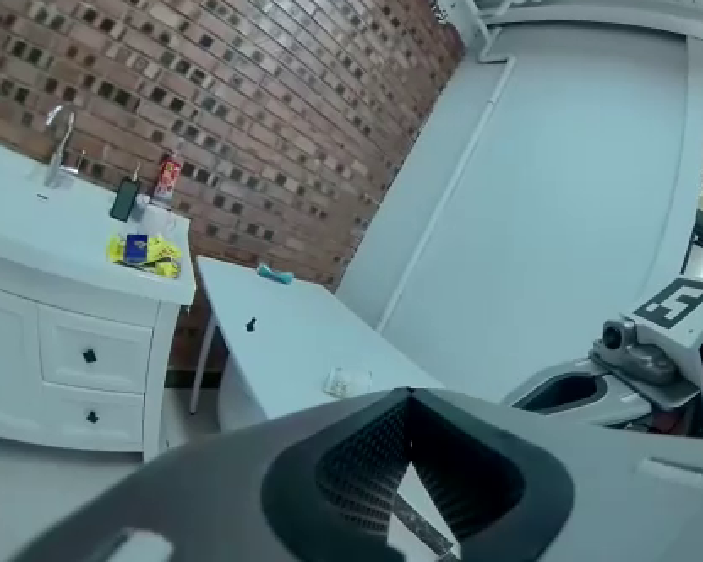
Question: Estimate the camera's range to the spot at (250,127). (in centimetres) Return JSON.
Answer: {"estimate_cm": 91.0}

Question: Estimate the camera's range to the spot at (381,237). (in centimetres) Return JSON.
Answer: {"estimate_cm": 139.3}

Question: Estimate the camera's range to the spot at (350,110). (in centimetres) Return JSON.
Answer: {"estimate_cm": 108.4}

